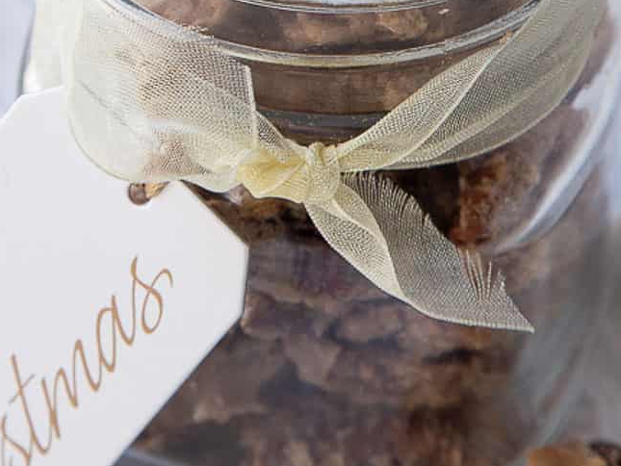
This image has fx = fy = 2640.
1. distance camera the glass jar
A) 95 millimetres B) 390 millimetres C) 193 millimetres
B
2. How far does the camera sit from the white gift tag?
A) 691 millimetres B) 400 millimetres
B
3. How far does the spot at pixel column 308, row 131 lie from the point of view of this shot?
A) 380 millimetres B) 825 millimetres
A
4. Work out how far the sheer cream ribbon is from the camera's viewpoint.
A) 373 millimetres B) 1106 millimetres C) 642 millimetres
A
5. Distance, the white gift tag at column 1, row 360 to the glass jar at column 310, row 314?
A) 48 millimetres B) 81 millimetres
A
